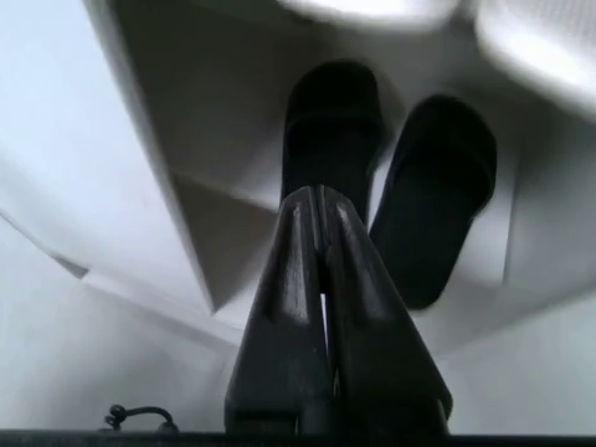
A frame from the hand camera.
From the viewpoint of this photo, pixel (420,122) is 33.0 cm away.
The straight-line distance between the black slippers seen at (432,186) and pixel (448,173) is 1.6 cm.
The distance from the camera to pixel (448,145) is 30.6 cm.
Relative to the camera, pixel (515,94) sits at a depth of 35.3 cm.
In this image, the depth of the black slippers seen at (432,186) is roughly 30.7 cm.
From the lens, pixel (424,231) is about 29.9 cm away.
